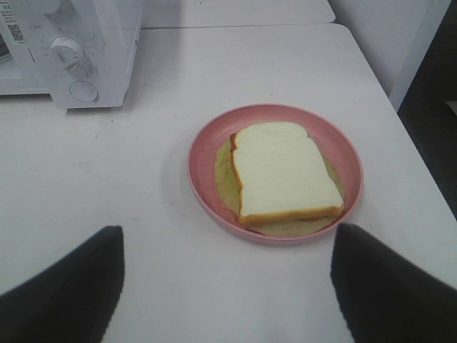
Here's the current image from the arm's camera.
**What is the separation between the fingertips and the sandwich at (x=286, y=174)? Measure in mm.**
275

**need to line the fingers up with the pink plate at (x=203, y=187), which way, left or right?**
left

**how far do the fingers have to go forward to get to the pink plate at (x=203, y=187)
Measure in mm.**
281

